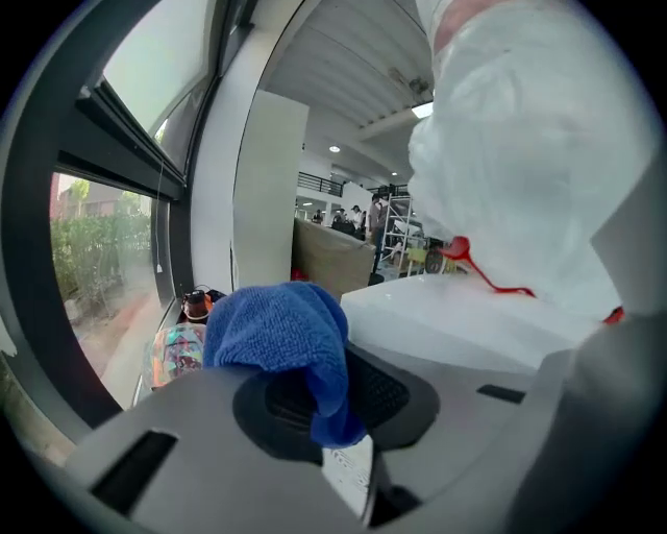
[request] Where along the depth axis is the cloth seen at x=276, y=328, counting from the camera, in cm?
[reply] Roughly 6.7 centimetres
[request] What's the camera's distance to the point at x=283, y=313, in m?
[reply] Roughly 0.073 metres
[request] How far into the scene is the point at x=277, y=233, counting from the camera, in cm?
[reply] Roughly 101.7 centimetres
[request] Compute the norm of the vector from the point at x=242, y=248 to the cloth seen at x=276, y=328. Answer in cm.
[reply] Roughly 98.6 centimetres
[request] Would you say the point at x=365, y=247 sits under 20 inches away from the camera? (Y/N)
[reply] N
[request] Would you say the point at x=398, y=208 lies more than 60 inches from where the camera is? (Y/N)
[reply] Y
